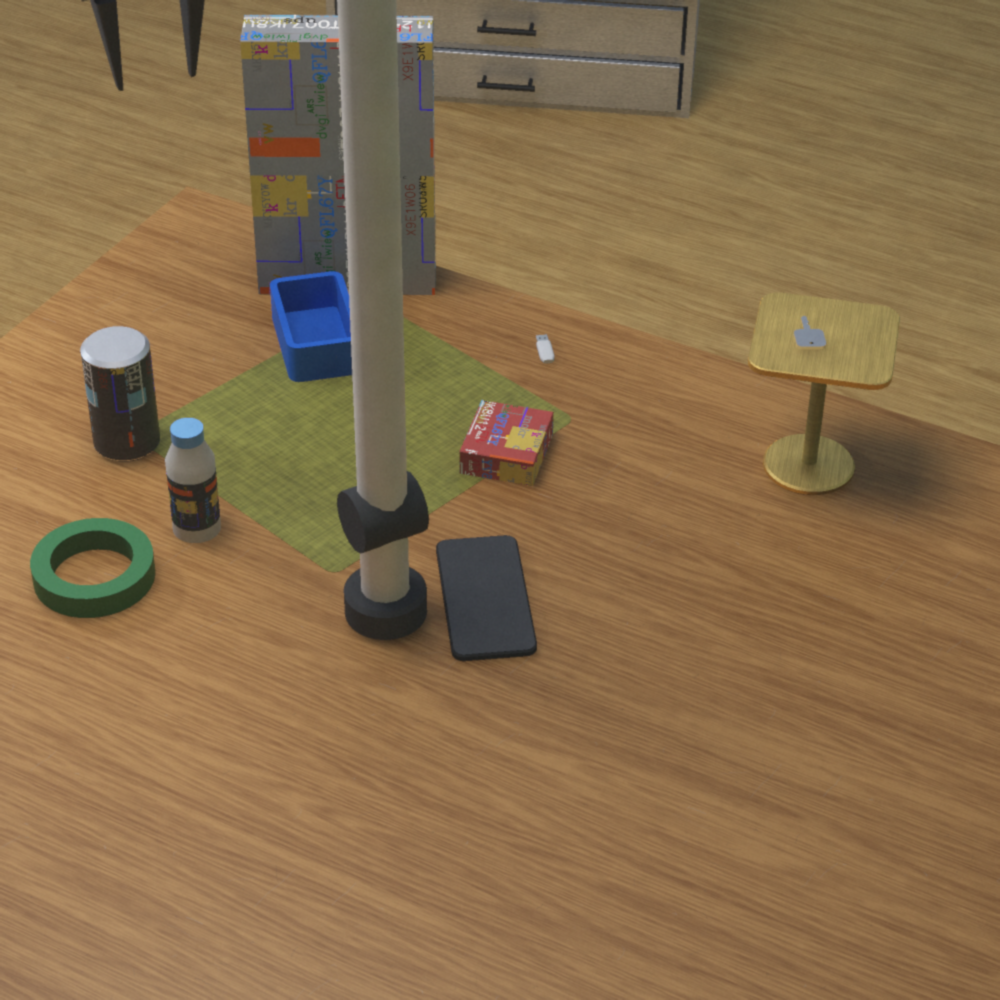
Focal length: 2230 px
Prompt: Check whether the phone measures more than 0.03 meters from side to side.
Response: Yes.

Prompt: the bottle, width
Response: Around 0.04 meters.

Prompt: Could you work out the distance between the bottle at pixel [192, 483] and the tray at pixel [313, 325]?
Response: Around 0.36 meters.

